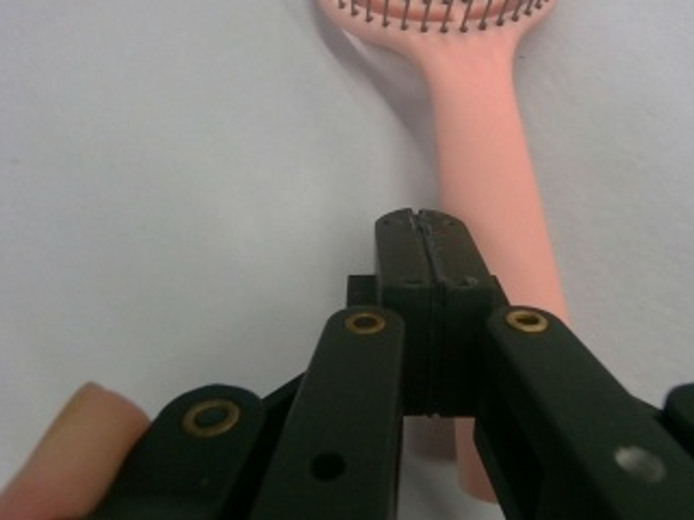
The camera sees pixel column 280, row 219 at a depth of 13 cm.
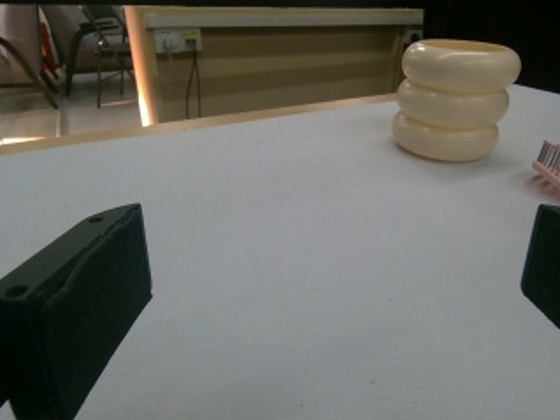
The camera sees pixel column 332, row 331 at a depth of 18 cm.
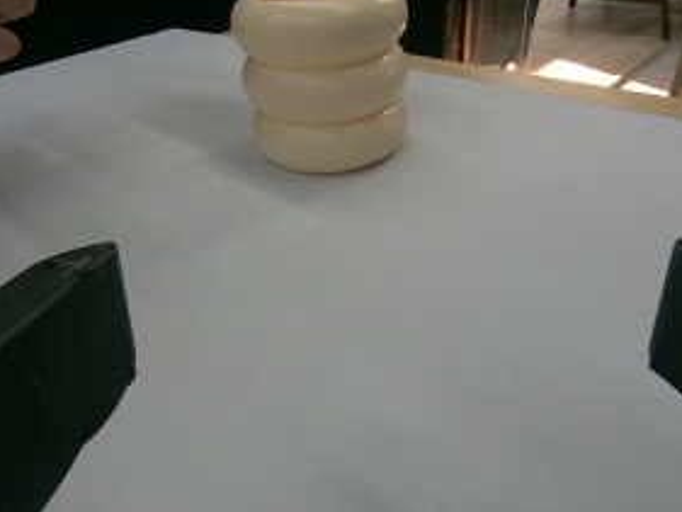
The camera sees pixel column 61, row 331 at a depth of 7 cm.
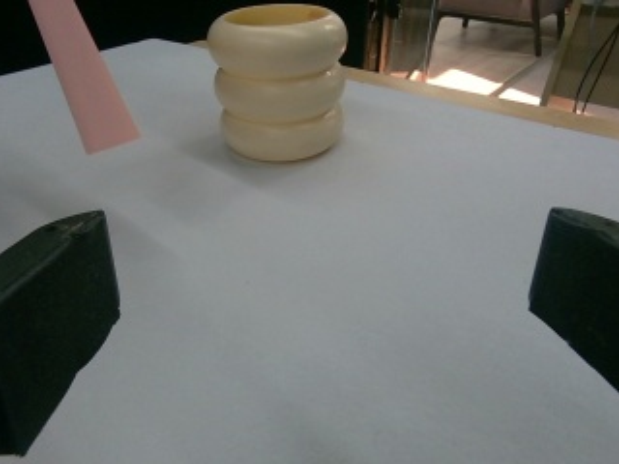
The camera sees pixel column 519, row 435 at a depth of 16 cm.
